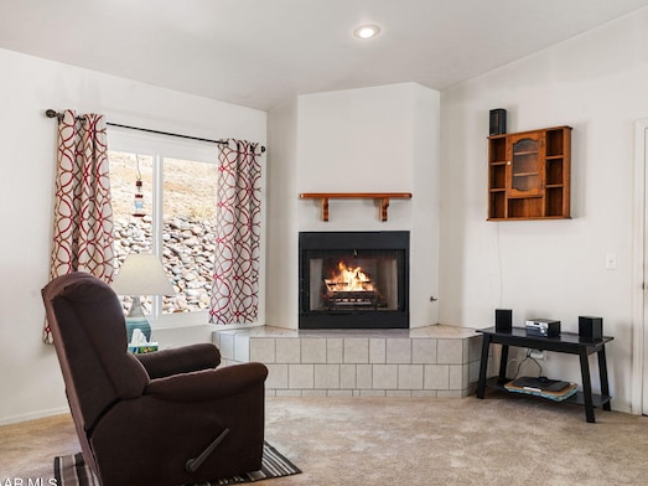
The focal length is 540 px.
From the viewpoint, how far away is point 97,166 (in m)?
3.76

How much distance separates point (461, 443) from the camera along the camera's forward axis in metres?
3.17

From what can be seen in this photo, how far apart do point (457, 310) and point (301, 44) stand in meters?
2.58

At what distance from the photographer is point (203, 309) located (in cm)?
461

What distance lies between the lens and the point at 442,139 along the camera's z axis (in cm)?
489

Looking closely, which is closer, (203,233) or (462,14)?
(462,14)

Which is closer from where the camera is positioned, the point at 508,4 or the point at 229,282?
the point at 508,4

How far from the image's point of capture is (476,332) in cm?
429

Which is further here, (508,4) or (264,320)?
(264,320)

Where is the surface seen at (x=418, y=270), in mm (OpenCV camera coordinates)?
(813, 241, 4677)

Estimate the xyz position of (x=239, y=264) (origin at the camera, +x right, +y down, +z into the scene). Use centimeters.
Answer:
(-72, 19, 465)

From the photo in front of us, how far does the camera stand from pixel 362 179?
4611mm

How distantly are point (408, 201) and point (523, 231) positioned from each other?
38.1 inches

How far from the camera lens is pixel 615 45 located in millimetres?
3920

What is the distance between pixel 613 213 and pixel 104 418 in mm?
3572

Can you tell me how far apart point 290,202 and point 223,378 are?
2.41 m

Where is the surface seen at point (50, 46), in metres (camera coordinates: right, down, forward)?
(-1.76, -1.26, 3.52)

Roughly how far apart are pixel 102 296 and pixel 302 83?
276 centimetres

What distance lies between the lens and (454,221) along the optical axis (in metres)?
4.82

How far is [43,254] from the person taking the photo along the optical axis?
364 centimetres

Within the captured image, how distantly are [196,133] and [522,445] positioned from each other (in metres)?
3.33
